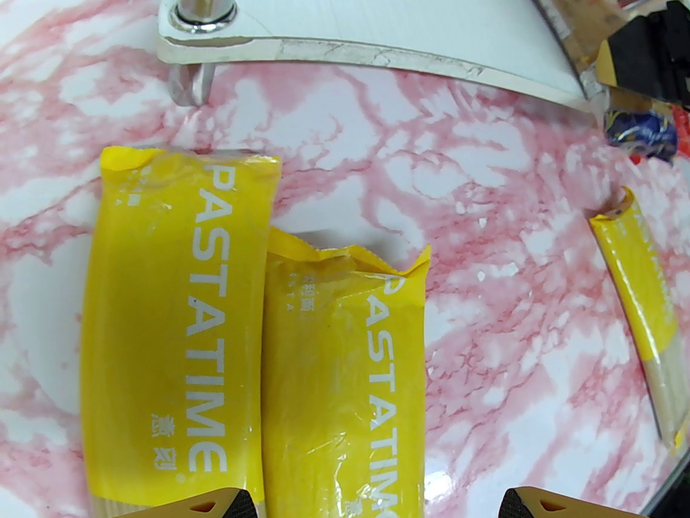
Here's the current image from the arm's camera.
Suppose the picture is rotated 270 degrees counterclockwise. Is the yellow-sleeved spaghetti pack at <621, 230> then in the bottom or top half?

bottom

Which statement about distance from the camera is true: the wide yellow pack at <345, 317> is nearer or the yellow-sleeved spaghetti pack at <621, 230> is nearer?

the wide yellow pack is nearer

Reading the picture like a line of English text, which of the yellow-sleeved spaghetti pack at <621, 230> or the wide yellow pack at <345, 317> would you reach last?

the yellow-sleeved spaghetti pack

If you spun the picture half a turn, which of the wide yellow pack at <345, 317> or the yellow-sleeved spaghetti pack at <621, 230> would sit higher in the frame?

the wide yellow pack

